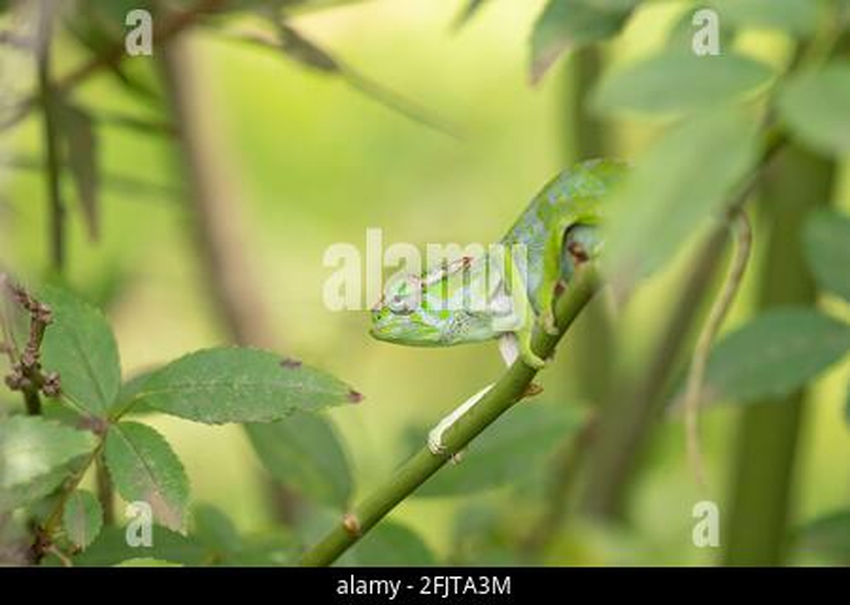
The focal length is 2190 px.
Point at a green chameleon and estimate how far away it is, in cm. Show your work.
Position in the image: (503, 276)
Edges: (408, 345), (624, 171)
Span in pixels = sqrt((624 - 408)**2 + (345 - 171)**2) = 277 px
Real span ~ 6.2 cm
Distance = focal length * real span / span in pixels = 2190 * 6.2 / 277 = 49.0 cm
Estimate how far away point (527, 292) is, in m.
0.49
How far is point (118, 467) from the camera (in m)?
0.44
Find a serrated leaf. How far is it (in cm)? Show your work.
Position in the image: (240, 386)
Edges: (142, 386), (359, 396)
Span in pixels = sqrt((359 - 142)**2 + (396 - 386)**2) = 217 px
Real span ~ 4.5 cm
Distance = focal length * real span / span in pixels = 2190 * 4.5 / 217 = 45.4 cm
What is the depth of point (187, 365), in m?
0.46
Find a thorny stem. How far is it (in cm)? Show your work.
Position in the image: (456, 432)
Edges: (301, 564), (599, 284)
Span in pixels = sqrt((599 - 301)**2 + (564 - 284)**2) = 409 px
Real span ~ 8.1 cm
Distance = focal length * real span / span in pixels = 2190 * 8.1 / 409 = 43.4 cm
